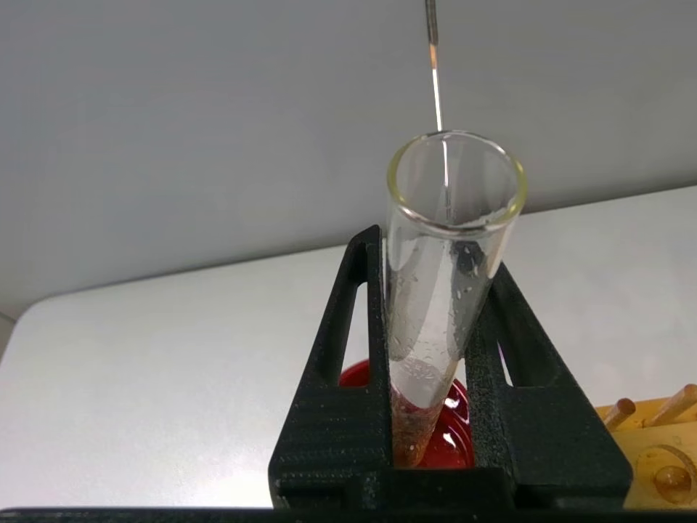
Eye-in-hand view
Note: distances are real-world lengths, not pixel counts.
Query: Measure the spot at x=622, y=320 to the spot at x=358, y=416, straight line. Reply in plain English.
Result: distance from the spot at x=622, y=320 to the spot at x=358, y=416 is roughly 28.2cm
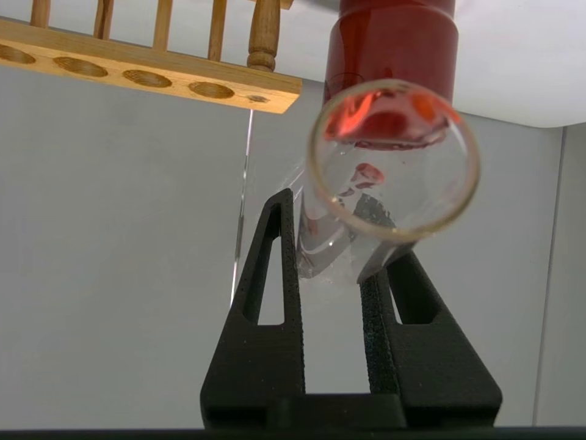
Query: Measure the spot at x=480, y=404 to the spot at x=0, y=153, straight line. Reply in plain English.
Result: distance from the spot at x=480, y=404 to the spot at x=0, y=153 is roughly 41.6cm
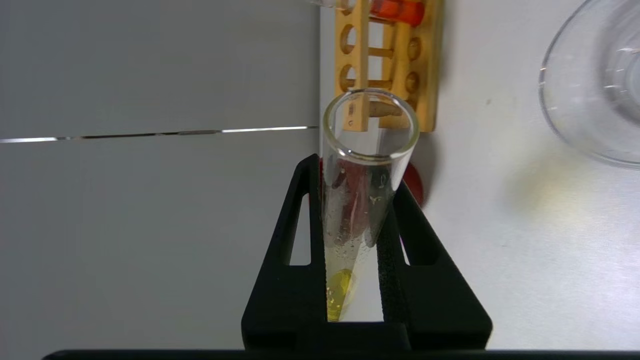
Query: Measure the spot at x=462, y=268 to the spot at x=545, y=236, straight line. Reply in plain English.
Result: distance from the spot at x=462, y=268 to the spot at x=545, y=236 is roughly 8.1cm
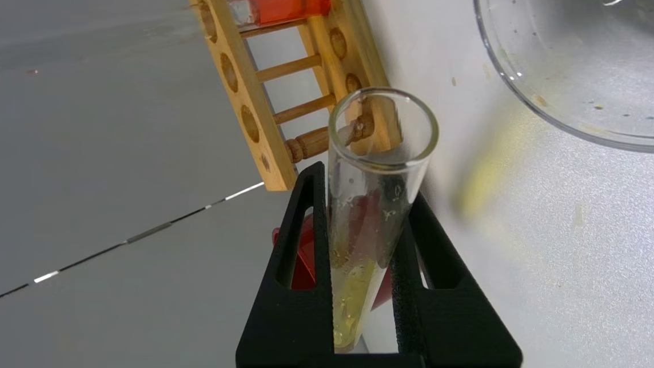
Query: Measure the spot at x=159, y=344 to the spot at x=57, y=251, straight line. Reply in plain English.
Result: distance from the spot at x=159, y=344 to the spot at x=57, y=251 is roughly 13.8cm
